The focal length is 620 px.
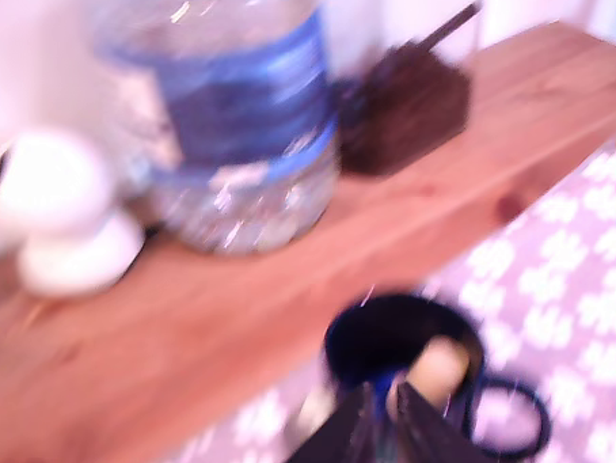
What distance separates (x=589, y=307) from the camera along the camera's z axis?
0.41 m

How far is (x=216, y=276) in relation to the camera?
47.6 centimetres

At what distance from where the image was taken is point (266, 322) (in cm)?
43.7

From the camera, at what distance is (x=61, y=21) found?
1.485 ft

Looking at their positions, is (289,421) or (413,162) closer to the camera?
(289,421)

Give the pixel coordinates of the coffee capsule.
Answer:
(436, 368)

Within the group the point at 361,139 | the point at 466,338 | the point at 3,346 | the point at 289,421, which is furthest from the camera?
the point at 361,139

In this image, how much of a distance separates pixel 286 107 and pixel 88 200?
146 millimetres

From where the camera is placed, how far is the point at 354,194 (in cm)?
53.4

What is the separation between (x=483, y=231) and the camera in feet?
1.58

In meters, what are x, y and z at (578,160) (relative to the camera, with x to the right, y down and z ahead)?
(0.241, -0.063, 0.539)

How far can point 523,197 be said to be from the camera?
0.51 metres

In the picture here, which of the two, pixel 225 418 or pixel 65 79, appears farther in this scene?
pixel 65 79

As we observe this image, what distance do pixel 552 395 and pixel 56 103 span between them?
16.05 inches

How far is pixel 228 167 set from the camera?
1.396 ft

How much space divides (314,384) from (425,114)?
0.27m

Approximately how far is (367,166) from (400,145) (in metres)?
0.04

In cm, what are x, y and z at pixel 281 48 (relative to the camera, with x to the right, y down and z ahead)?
(-1.6, -11.2, 38.6)
